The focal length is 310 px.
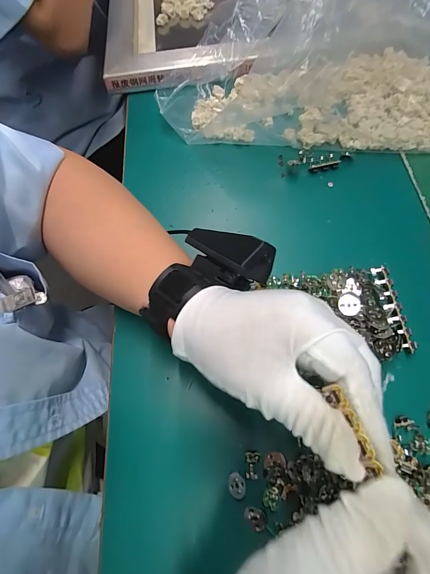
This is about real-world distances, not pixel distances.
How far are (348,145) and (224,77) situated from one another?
17.2 centimetres

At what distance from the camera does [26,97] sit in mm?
496

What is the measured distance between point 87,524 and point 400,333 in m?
0.292

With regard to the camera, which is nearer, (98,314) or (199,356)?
(199,356)

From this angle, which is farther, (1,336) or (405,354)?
(405,354)

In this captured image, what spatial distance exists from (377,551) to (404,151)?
0.358 meters

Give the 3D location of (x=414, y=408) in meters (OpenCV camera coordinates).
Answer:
(0.148, 0.089, 0.246)

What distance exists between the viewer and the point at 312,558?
0.125 metres

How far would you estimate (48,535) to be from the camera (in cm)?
21.0

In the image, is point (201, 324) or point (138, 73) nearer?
point (201, 324)

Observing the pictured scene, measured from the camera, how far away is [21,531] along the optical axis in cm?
19.0

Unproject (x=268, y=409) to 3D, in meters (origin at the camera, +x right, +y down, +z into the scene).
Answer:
(0.026, 0.059, 0.160)

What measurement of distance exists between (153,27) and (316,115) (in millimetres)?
305

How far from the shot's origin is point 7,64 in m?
0.448

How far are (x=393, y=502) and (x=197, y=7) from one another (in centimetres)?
60.2

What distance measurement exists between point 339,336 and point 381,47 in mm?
425

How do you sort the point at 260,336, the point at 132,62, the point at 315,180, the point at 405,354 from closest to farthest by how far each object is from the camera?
the point at 260,336
the point at 405,354
the point at 315,180
the point at 132,62

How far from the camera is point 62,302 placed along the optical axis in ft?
1.478

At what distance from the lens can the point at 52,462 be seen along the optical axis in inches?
9.92

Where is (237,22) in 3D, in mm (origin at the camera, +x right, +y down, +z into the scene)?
(24, -305, 347)

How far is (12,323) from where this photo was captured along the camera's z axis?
0.213 meters

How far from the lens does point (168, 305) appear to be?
0.206m

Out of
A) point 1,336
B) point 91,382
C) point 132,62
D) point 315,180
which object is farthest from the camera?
point 132,62
